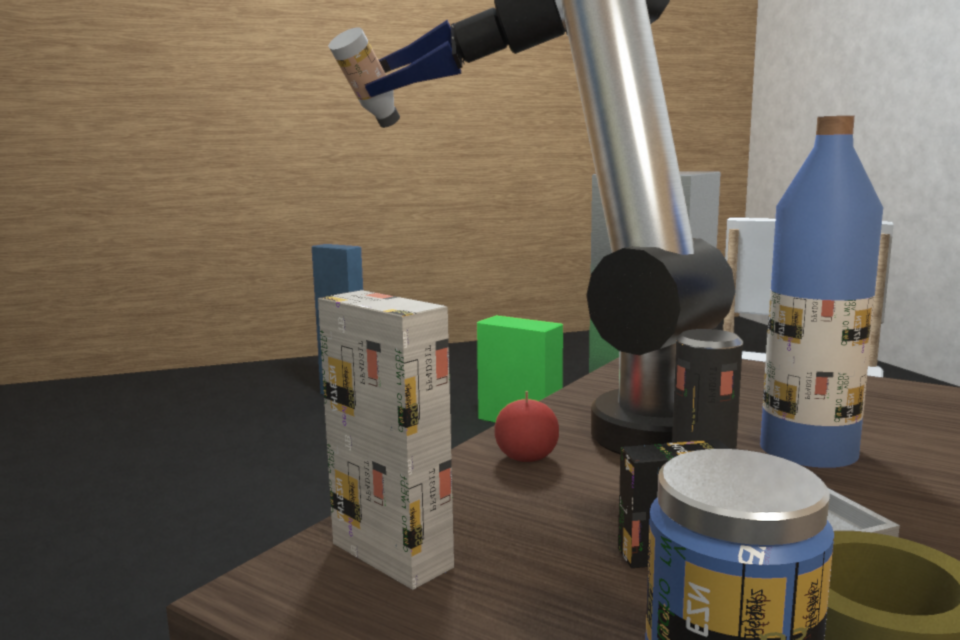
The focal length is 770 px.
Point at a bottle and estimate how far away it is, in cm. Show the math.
Pixel: (363, 73)
Edges: (342, 32), (392, 124)
Span in the image = √((392 − 342)² + (124 − 32)²) = 105 px
True span ≈ 12.8 cm
Depth = focal length × true span ÷ span in the image = 770 × 12.8 ÷ 105 = 93.9 cm
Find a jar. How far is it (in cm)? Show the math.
Pixel: (738, 549)
Edges: (649, 543), (832, 549)
Span in the image = √((832 − 649)² + (549 − 543)²) = 183 px
True span ≈ 7.5 cm
Depth = focal length × true span ÷ span in the image = 770 × 7.5 ÷ 183 = 31.6 cm
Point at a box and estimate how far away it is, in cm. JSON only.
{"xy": [389, 432], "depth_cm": 50.4}
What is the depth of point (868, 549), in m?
0.473
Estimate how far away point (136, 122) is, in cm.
359.3
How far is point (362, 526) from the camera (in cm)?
54.5
